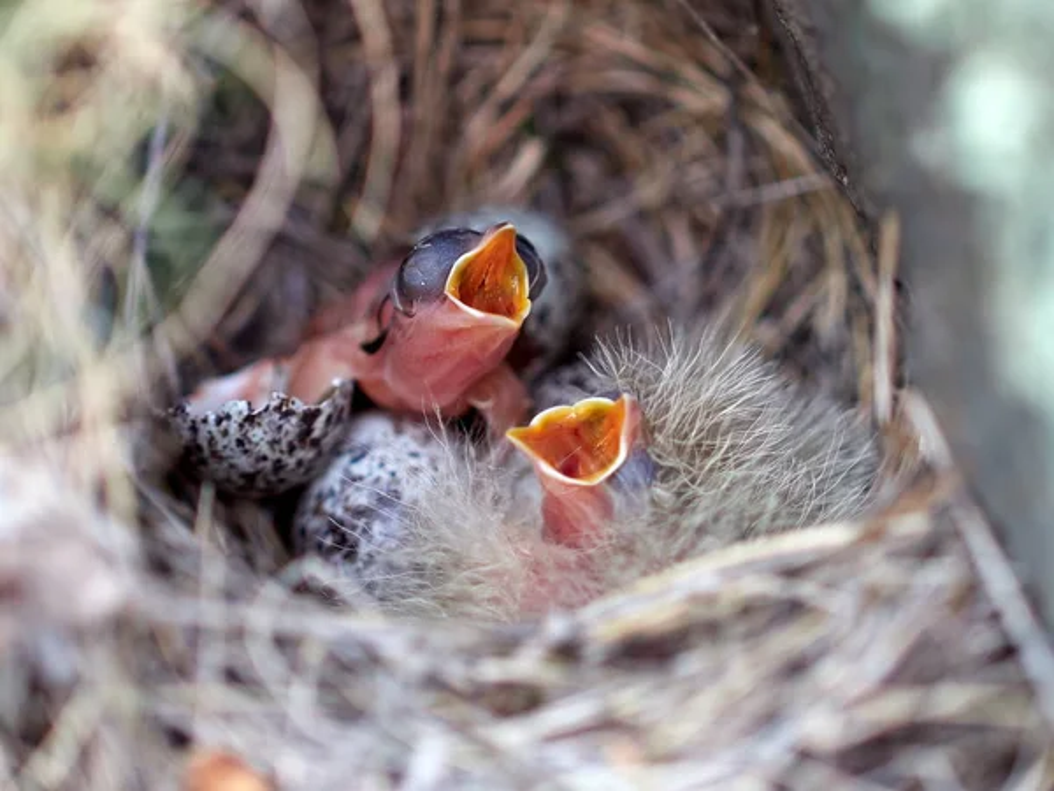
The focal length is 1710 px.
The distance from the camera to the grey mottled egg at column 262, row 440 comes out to 17 centimeters.
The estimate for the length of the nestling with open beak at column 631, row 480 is 5 centimeters.
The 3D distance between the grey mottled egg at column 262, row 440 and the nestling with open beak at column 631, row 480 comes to 4 centimeters.
